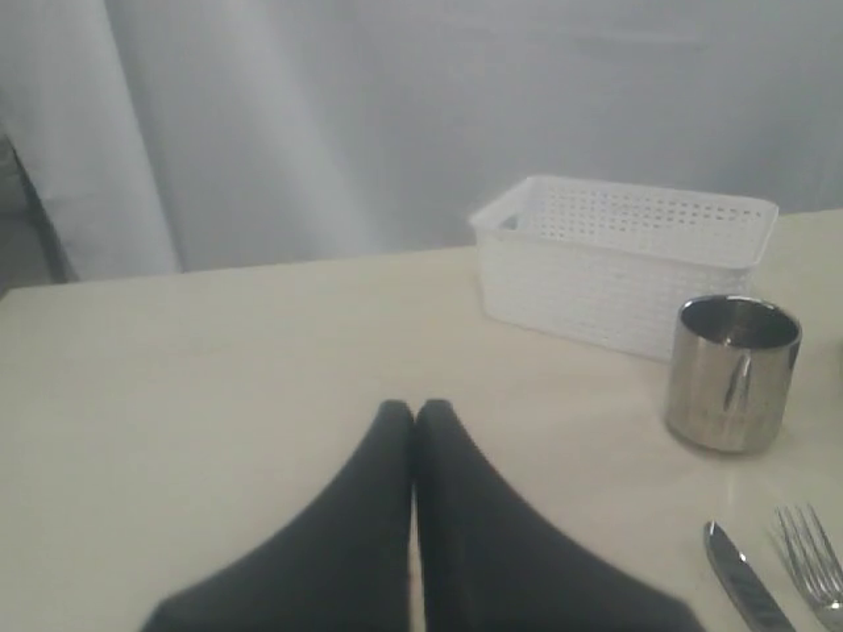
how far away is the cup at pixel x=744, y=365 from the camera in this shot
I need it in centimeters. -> around 36.6cm
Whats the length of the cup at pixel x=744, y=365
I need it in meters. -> around 0.096m
